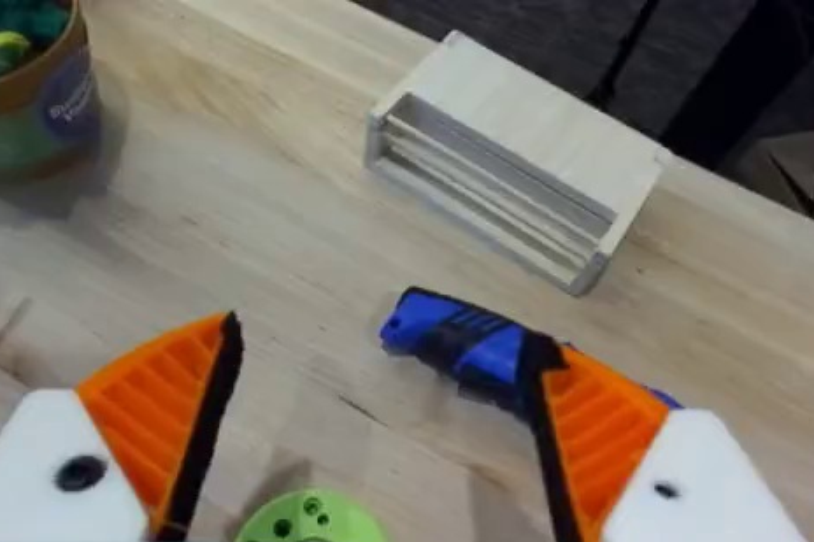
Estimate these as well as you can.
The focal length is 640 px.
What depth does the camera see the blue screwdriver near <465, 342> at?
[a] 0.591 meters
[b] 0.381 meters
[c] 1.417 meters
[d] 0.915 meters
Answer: [b] 0.381 meters
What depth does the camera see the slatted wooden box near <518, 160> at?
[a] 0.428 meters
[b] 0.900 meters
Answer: [a] 0.428 meters
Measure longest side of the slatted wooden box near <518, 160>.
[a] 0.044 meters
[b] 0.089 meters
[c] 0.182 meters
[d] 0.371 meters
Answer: [c] 0.182 meters
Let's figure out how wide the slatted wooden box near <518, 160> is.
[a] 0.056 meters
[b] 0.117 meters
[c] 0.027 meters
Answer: [b] 0.117 meters
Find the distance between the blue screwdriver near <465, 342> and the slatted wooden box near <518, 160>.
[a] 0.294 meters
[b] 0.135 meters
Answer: [b] 0.135 meters
